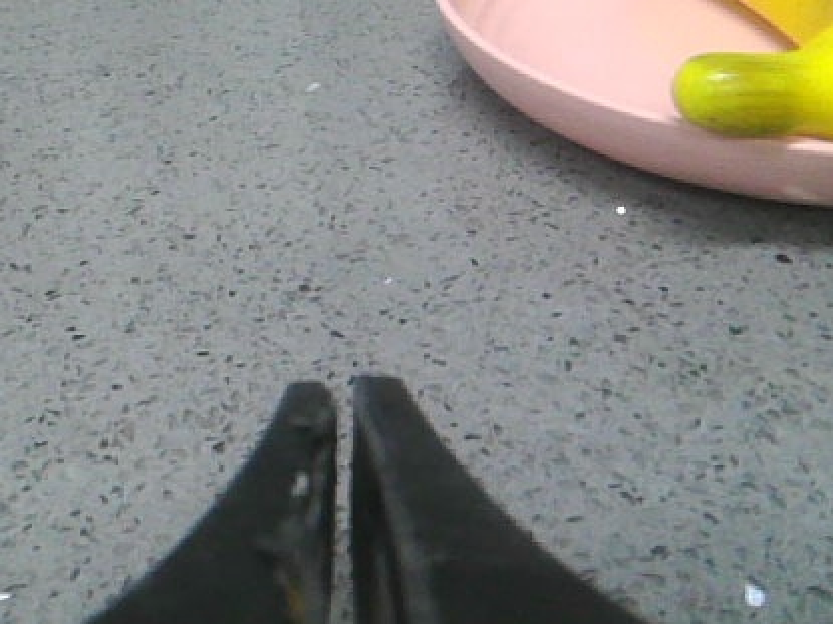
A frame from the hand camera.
<question>Which side edge, left or right, would the pink plate at [571, 15] leave the frame through if it took the longest horizontal path out? Format: JSON</question>
<answer>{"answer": "left"}</answer>
<question>Hooking the pink plate at [571, 15] and towing it leftward across the picture would take it which way, toward the centre or away from the centre? Format: JSON</question>
<answer>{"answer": "toward the centre"}</answer>
